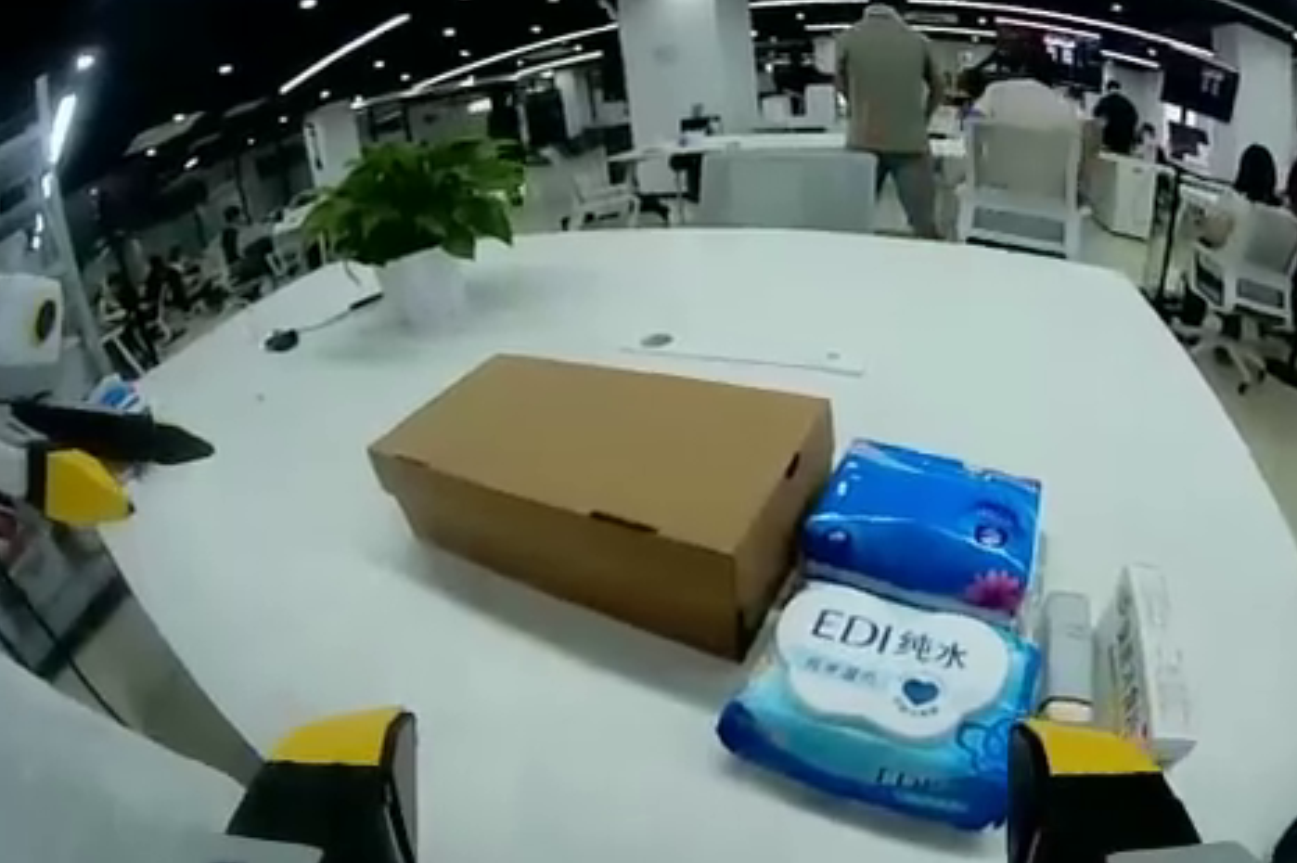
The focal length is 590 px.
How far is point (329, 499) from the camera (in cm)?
50.4
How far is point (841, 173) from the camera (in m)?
1.257
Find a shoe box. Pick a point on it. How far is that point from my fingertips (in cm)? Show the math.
Where the fingertips would meet: at (738, 701), depth ≈ 12.8 cm
Shoe box: at (610, 485), depth ≈ 32.2 cm
Forward = object depth - fingertip depth = 32.2 - 12.8 = 19.4 cm
Right of the fingertips ≈ -5.5 cm
Down from the fingertips ≈ -4.2 cm
Straight-line distance = √(forward² + right² + down²) = √(19.4² + (-5.5)² + (-4.2)²) = 20.6 cm
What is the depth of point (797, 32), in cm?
533.4
